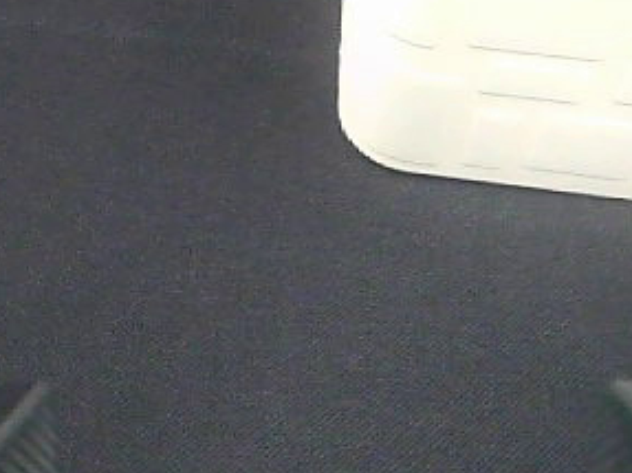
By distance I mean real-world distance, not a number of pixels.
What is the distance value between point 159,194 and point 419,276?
0.351ft

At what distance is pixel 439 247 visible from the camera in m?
0.431

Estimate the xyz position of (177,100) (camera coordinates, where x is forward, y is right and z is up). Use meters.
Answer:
(0.465, -0.059, 0.058)

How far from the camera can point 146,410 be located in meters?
0.382

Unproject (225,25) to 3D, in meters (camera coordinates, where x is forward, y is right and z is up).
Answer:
(0.493, -0.041, 0.096)

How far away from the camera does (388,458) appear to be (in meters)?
0.379

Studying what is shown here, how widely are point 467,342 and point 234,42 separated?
0.573 ft

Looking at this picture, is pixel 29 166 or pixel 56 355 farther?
pixel 29 166

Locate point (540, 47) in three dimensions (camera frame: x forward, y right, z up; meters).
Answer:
(0.365, 0.075, 0.063)

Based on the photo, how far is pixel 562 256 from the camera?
434mm

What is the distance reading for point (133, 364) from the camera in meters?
0.392

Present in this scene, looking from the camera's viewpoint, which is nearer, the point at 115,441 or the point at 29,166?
the point at 115,441

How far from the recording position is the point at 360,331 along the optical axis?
1.335ft

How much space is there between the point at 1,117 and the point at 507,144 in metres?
0.205

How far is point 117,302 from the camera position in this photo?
40.5cm

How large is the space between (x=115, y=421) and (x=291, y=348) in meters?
0.067

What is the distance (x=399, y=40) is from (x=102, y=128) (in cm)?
14.2

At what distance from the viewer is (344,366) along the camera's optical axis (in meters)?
0.398

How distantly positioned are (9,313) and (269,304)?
93 mm

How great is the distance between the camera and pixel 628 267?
434 millimetres
